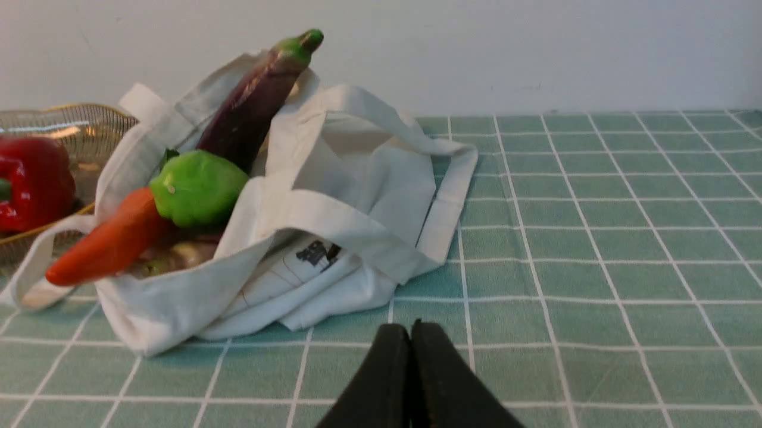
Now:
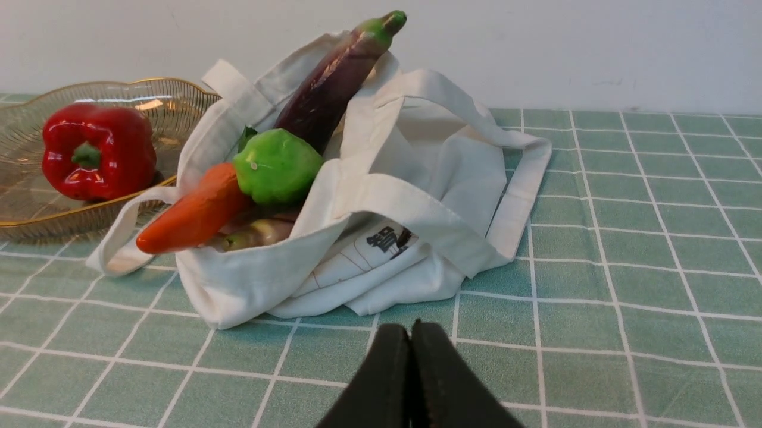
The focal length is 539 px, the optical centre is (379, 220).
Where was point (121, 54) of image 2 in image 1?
[37, 82]
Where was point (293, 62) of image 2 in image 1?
[212, 83]
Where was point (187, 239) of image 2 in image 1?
[104, 269]
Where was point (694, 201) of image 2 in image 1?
[612, 196]
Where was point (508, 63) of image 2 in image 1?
[432, 74]
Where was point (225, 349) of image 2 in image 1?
[154, 376]
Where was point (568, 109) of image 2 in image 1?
[492, 114]
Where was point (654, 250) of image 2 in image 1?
[576, 244]
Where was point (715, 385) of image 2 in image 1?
[636, 367]
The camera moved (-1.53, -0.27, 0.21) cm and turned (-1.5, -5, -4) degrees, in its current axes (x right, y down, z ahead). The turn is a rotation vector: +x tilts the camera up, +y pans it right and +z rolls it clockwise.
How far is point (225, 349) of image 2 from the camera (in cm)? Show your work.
Same point in image 1: (154, 376)
Lens distortion: small
Without the rotation = (154, 376) rotated by (1.5, 5, 4) degrees = (199, 342)
Parallax in x = 199 − 225 = -26 px
Pixels from centre = 199 − 379 = -180 px
Depth = (focal length × move right − pixels from centre × move ahead) / parallax = (539 × (-1.53) − (-180) × 0.21) / (-26) = (-824.67 − (-37.8)) / (-26) = -786.87 / (-26) = 30.3 cm
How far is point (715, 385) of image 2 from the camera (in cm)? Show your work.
Same point in image 1: (636, 367)
Lens distortion: small
Without the rotation = (636, 367) rotated by (1.5, 5, 4) degrees = (683, 378)
Parallax in x = 683 − 715 = -32 px
Pixels from centre = 683 − 379 = 304 px
Depth = (focal length × move right − pixels from centre × move ahead) / parallax = (539 × (-1.53) − 304 × 0.21) / (-32) = (-824.67 − 63.84) / (-32) = -888.51 / (-32) = 27.8 cm
